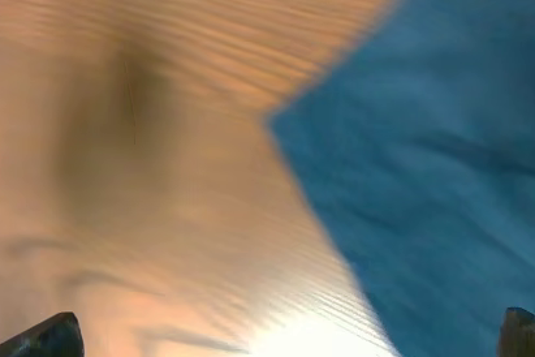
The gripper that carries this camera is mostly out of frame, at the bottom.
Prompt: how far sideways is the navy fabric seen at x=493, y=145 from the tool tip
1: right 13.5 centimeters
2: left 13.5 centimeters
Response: 1

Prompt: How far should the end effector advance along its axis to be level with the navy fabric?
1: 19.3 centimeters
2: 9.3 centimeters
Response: 1

